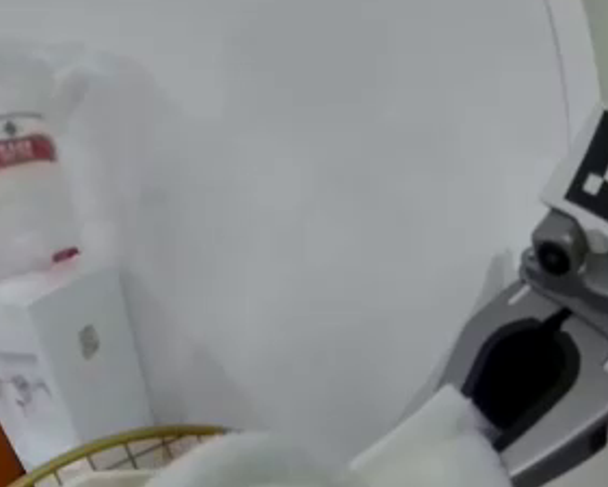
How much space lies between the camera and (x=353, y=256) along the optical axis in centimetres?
66.4

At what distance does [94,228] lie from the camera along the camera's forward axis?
647 millimetres

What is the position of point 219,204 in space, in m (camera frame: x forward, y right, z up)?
(0.651, -0.158, 0.080)

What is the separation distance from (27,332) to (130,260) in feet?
0.98

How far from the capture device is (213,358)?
68.9 centimetres

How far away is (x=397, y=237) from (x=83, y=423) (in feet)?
2.29

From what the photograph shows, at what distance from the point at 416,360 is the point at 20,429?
0.89 meters

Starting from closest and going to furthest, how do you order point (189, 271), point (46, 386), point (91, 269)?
point (46, 386) → point (91, 269) → point (189, 271)

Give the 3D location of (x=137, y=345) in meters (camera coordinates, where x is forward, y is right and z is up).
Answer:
(0.679, -0.386, -0.230)

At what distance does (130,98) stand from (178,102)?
10.4cm

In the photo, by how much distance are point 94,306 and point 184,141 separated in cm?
37.7

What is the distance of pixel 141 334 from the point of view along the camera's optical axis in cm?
67.9

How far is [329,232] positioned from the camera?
659 millimetres

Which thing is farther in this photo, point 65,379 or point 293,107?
point 293,107

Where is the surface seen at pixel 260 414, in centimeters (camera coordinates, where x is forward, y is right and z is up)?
(71.1, -8.0, -39.9)

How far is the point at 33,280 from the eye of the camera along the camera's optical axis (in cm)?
46.9

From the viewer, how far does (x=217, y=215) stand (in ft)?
2.14

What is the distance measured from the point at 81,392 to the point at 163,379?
0.834 ft

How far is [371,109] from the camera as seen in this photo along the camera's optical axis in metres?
0.63

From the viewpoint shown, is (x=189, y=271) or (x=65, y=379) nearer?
(x=65, y=379)

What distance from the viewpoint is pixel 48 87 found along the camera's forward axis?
541mm

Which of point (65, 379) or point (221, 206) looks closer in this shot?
point (65, 379)

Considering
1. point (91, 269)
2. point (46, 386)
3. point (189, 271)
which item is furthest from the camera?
point (189, 271)
